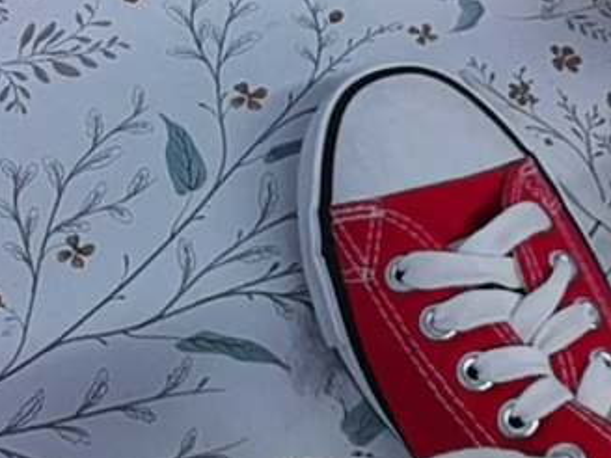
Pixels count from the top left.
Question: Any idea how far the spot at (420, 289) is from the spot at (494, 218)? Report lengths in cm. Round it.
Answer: 3 cm

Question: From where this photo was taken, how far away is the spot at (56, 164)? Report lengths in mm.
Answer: 217 mm

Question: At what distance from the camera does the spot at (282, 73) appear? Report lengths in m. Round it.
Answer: 0.24 m

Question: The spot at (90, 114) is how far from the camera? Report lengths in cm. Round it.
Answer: 23 cm

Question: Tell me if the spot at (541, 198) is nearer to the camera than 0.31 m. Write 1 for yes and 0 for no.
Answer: 1

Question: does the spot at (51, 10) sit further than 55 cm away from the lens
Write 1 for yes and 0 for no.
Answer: 0

